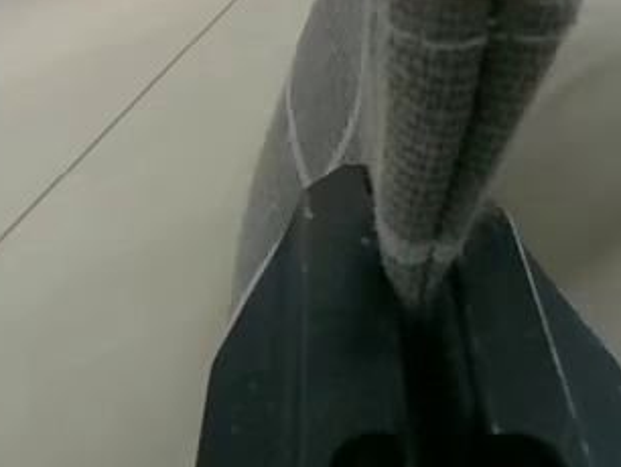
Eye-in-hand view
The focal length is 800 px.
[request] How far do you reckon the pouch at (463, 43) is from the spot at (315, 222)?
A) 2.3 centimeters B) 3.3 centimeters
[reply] A
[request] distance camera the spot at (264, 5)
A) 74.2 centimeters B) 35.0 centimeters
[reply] B
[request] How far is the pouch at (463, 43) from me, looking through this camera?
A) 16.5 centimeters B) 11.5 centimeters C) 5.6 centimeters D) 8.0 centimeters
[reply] C
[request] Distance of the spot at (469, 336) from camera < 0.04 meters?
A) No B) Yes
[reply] A
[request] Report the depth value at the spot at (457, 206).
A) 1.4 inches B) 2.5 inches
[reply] B
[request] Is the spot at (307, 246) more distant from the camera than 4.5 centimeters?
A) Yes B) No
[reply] A
